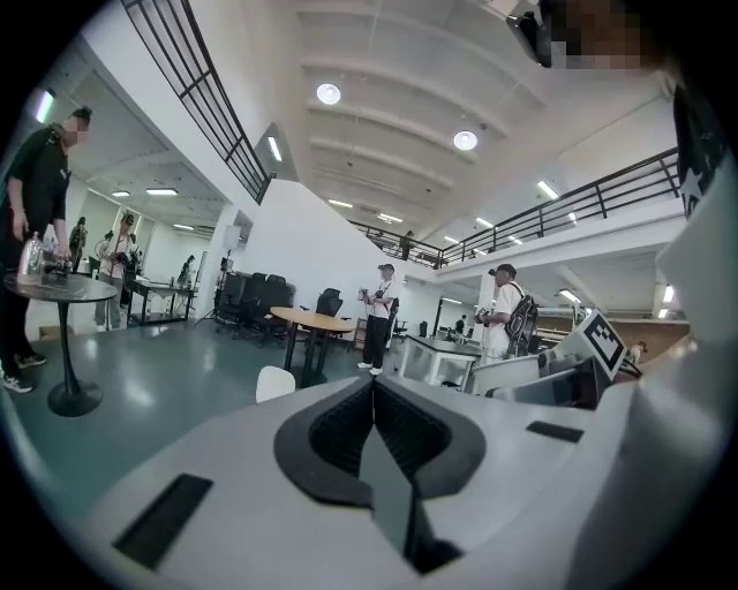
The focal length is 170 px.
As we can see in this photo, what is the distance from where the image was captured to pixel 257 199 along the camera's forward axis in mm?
3585

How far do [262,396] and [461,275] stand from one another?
5.142 meters

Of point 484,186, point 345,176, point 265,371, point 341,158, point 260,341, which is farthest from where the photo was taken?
point 345,176

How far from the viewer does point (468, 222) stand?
6380 millimetres

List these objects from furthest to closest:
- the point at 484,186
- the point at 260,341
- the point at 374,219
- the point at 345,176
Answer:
1. the point at 374,219
2. the point at 345,176
3. the point at 484,186
4. the point at 260,341

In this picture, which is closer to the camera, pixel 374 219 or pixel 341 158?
pixel 341 158

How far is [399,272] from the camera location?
14.353 feet

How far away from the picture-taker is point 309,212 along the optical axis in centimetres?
369.1

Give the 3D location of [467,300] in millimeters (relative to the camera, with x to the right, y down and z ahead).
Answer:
(4033, 273, 6690)

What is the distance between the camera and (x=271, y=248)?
3.503 metres

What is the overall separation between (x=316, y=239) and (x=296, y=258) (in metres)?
0.615

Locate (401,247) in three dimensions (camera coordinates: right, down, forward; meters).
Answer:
(1.063, -1.581, 5.741)

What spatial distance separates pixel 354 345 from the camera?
11.790ft

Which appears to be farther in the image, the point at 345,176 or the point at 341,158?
the point at 345,176

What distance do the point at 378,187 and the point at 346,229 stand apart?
374.7 cm

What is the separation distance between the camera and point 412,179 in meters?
5.574

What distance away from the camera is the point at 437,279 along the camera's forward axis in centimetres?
565.3

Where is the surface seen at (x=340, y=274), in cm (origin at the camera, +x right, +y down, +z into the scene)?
(-65.4, -41.5, 377.8)

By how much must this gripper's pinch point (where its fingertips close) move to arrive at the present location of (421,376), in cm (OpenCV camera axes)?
(85.6, 135.2, 262.0)

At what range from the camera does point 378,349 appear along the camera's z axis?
2759 millimetres

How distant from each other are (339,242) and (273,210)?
1795mm

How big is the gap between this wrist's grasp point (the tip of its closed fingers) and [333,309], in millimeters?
2828

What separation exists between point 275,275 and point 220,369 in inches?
70.04

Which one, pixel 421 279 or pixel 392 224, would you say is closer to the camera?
pixel 421 279

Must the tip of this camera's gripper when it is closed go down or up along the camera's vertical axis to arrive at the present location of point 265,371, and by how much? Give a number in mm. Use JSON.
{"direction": "down", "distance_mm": 299}

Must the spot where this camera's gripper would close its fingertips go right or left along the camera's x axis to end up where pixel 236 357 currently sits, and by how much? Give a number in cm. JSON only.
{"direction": "left", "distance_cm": 163.1}

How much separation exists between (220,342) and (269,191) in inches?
143.13
